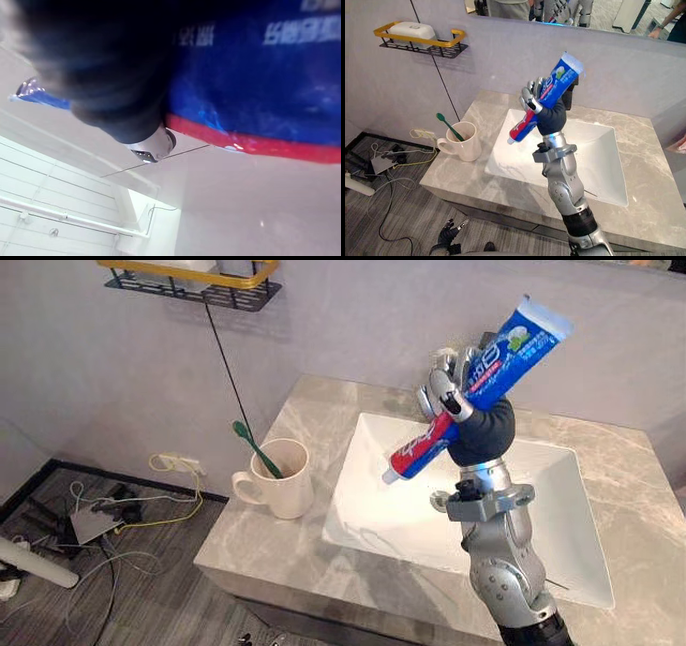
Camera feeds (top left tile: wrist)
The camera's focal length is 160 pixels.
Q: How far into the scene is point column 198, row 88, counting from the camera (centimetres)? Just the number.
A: 6.5
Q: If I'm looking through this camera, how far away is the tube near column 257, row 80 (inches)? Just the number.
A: 2.1
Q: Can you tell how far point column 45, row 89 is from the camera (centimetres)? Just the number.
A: 6.4
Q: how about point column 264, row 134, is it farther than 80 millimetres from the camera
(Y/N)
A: N.
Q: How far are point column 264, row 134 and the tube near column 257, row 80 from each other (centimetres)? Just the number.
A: 2.0
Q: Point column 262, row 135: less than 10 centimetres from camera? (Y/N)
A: Y.
